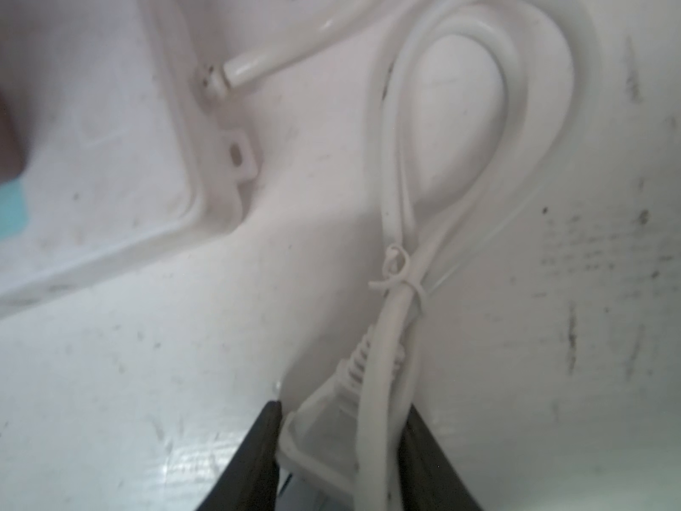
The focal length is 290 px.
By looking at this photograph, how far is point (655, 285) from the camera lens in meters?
0.095

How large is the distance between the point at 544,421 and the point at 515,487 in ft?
0.073

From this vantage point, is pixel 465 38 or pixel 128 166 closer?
pixel 128 166

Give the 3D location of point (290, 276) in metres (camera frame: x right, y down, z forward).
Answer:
(-0.017, 0.007, 0.098)

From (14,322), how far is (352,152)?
131 millimetres

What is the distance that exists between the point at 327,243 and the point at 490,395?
0.236 ft

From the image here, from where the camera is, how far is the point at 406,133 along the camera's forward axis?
96 millimetres

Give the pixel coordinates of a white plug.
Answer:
[321,438]

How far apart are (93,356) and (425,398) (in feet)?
0.379

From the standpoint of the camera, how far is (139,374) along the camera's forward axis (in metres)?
0.100

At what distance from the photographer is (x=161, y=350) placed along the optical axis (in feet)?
0.327

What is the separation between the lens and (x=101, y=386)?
100 mm

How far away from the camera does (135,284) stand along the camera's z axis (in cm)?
9.9

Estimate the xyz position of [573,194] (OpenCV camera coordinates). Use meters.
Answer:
(0.078, -0.019, 0.096)

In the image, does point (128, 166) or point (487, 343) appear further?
point (487, 343)

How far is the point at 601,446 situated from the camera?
9.5 centimetres

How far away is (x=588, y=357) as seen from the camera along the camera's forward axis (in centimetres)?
9.6
